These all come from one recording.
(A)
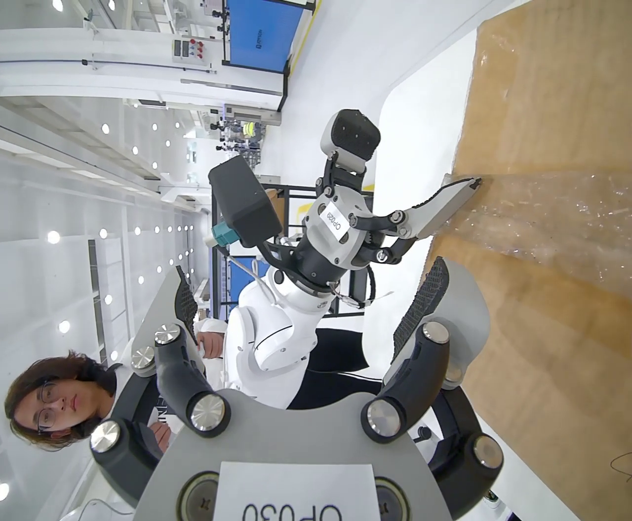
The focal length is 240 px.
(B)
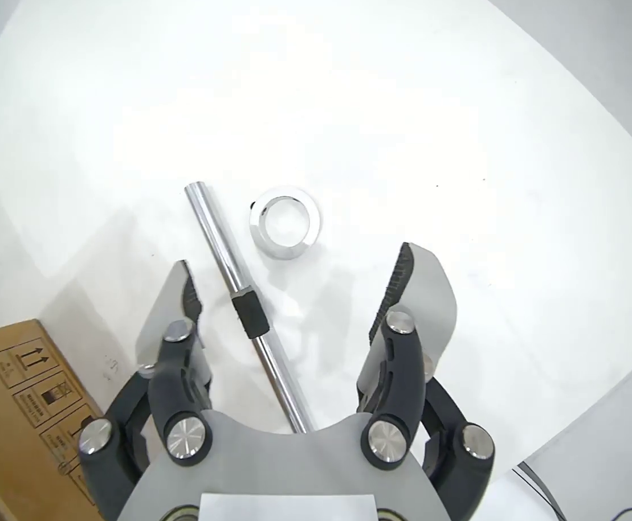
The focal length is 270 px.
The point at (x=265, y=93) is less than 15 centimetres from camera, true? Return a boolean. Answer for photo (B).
false

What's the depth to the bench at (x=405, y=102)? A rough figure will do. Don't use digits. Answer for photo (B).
eighteen centimetres

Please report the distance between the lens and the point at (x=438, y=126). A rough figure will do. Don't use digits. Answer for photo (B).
eighteen centimetres

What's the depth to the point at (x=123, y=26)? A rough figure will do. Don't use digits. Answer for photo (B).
nineteen centimetres

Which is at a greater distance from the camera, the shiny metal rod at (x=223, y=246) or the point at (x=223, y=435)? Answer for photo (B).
the shiny metal rod at (x=223, y=246)

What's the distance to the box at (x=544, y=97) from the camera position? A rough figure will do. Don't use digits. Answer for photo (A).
ten centimetres

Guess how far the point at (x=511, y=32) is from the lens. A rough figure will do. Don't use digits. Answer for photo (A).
eleven centimetres

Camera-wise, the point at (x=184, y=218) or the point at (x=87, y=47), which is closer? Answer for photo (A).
the point at (x=87, y=47)

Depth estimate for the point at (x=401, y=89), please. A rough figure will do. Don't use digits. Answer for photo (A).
forty-four centimetres

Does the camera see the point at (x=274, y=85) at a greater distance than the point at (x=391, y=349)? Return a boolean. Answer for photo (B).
true

